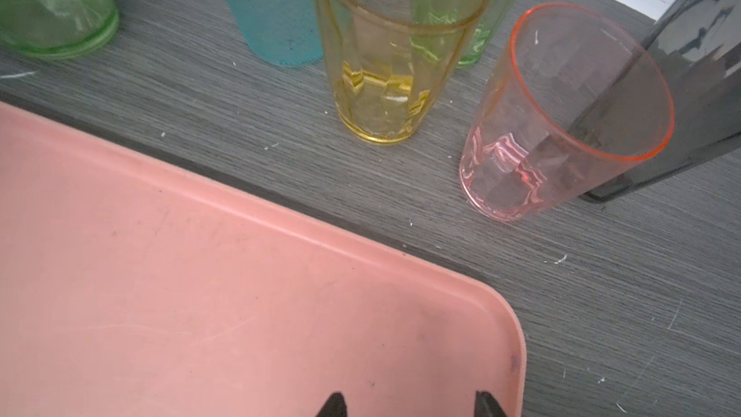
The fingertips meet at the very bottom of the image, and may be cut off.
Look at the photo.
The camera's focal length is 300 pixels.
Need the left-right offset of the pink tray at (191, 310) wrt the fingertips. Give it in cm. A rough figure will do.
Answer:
Left by 11cm
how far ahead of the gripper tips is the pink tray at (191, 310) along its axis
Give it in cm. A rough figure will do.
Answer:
6cm
